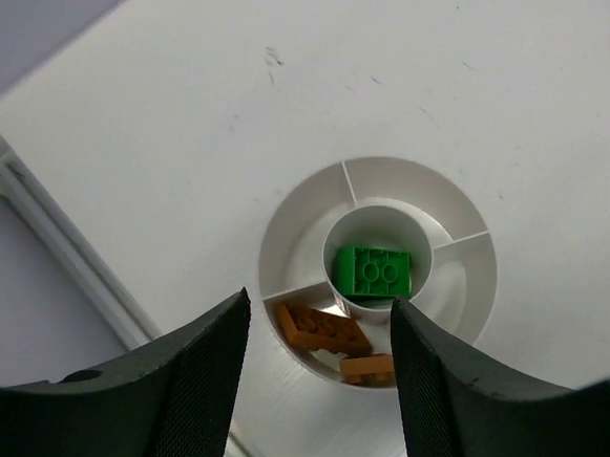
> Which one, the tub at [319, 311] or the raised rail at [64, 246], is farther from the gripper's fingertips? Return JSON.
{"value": "raised rail"}
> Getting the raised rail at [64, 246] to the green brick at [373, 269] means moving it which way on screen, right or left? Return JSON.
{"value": "right"}
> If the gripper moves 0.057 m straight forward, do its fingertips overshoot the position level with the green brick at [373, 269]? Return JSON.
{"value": false}
